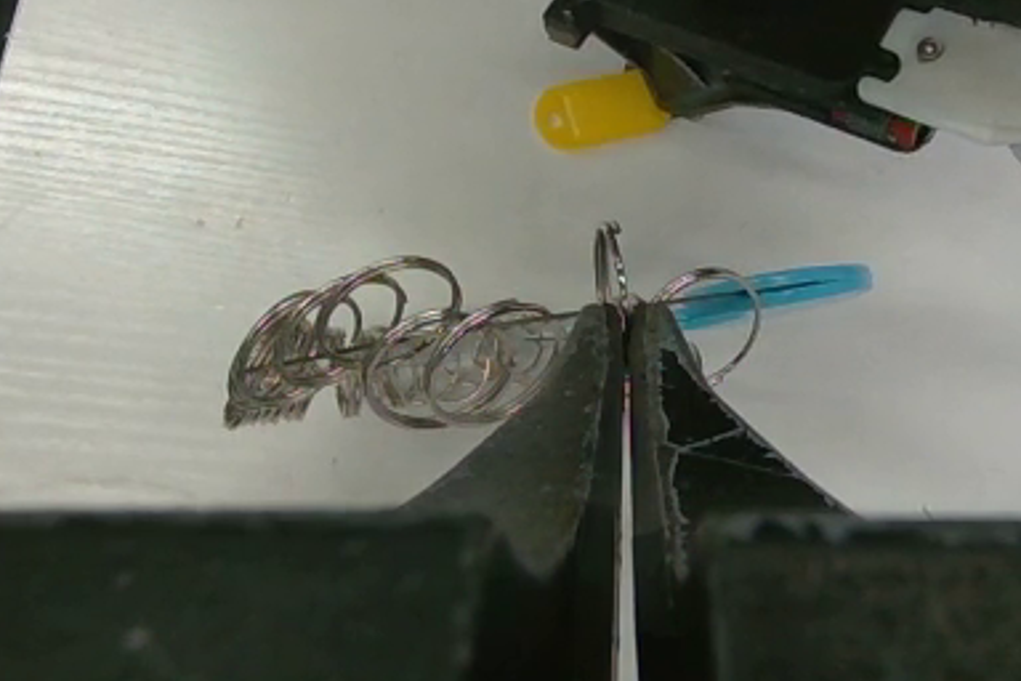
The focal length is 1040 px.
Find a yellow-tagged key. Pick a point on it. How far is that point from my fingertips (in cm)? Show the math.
Where the fingertips would meet: at (630, 323), depth ≈ 14.9 cm
Yellow-tagged key: at (594, 110), depth ≈ 32.9 cm
Ahead = object depth - fingertip depth = 32.9 - 14.9 = 18.0 cm
Right of the fingertips ≈ -1.4 cm
Down from the fingertips ≈ -4.7 cm
Straight-line distance = √(ahead² + right² + down²) = √(18.0² + (-1.4)² + (-4.7)²) = 18.7 cm
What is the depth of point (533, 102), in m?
0.334
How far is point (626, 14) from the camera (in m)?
0.243
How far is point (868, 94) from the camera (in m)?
0.219
